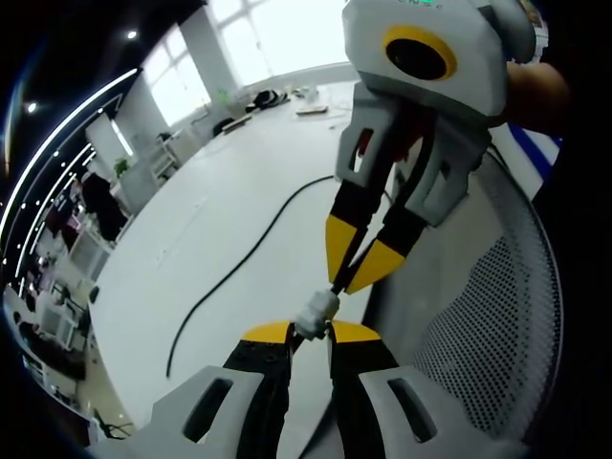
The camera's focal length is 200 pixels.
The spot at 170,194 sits 81 cm from the camera.
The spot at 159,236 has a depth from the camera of 59 cm.
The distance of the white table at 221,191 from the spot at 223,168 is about 19 cm.
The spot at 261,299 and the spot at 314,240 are 15 cm apart.
